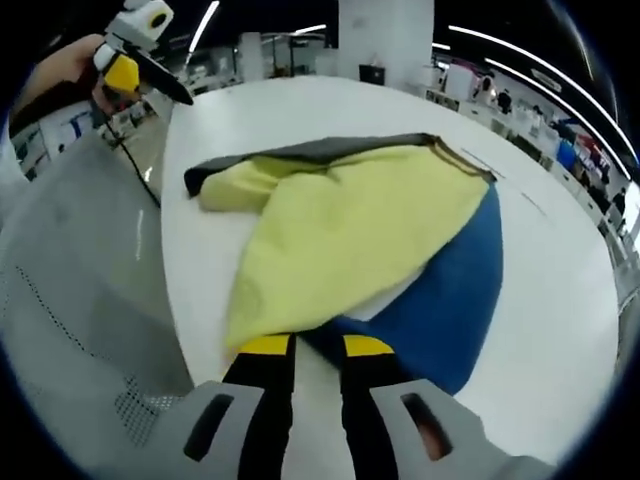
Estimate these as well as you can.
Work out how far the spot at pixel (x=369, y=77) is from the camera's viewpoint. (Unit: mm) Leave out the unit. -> 1914
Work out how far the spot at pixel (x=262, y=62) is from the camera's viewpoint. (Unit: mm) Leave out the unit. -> 4384
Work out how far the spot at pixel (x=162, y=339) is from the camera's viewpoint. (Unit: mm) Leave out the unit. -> 131
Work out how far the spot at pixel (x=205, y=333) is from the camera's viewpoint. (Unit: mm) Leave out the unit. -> 127
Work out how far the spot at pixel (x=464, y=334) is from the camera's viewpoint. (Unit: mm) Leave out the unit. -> 108
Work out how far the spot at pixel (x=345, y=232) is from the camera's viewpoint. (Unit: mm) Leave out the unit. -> 162
